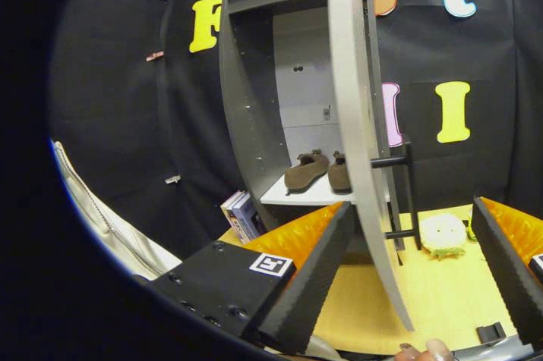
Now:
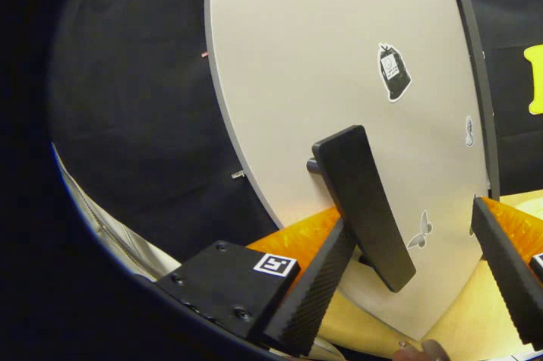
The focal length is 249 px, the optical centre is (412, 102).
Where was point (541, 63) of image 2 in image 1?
[450, 98]
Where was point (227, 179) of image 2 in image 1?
[163, 183]
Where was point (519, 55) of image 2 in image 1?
[431, 90]
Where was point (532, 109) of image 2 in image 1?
[440, 138]
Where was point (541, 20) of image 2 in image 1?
[456, 59]
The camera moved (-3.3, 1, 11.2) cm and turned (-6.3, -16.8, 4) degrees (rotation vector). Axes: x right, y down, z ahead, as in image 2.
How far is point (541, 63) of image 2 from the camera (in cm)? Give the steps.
Same point in image 1: (450, 98)
Lens distortion: too large to triangulate
Depth ≈ 84.8 cm
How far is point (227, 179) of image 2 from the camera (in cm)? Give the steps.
Same point in image 1: (163, 183)
Lens distortion: too large to triangulate
Depth ≈ 86.8 cm
